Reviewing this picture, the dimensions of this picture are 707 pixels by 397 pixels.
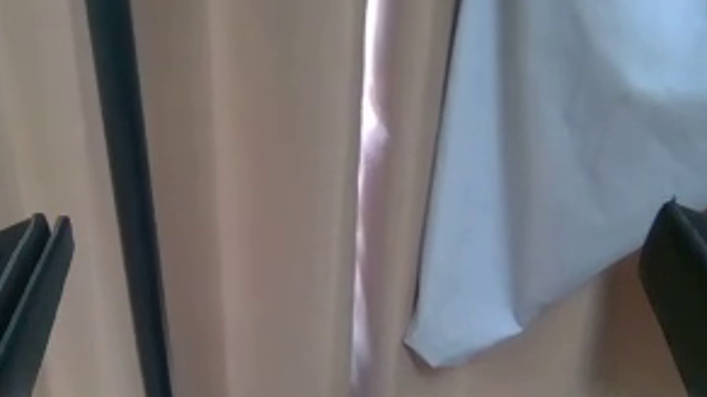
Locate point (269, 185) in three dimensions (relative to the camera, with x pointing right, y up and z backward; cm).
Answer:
(-7.2, 1.0, -67.1)

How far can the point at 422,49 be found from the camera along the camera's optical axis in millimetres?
592

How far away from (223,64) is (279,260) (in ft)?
0.587

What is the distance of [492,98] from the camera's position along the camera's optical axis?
60.2cm

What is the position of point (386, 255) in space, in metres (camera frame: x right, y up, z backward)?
(0.026, -0.051, -0.691)

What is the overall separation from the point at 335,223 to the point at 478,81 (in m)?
0.164

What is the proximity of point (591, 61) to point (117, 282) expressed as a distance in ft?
1.399

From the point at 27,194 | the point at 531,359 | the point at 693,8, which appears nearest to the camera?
the point at 693,8

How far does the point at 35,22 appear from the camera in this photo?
555 millimetres

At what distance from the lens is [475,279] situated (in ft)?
2.205

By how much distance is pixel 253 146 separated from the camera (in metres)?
0.661

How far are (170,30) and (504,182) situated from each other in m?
0.281

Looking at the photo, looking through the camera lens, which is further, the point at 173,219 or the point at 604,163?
the point at 173,219

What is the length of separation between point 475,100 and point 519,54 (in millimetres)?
62

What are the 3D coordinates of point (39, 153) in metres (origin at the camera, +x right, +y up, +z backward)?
(-0.250, 0.036, -0.618)

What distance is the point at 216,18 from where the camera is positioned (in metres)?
0.618

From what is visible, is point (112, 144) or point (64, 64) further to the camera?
point (64, 64)

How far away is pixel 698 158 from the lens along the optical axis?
0.495 m

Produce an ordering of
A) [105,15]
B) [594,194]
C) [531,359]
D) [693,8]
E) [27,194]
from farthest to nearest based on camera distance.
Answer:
[531,359], [27,194], [594,194], [693,8], [105,15]

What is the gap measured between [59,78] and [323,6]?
199 mm

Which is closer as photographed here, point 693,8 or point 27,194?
point 693,8

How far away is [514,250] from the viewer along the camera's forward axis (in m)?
0.644

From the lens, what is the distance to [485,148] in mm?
622
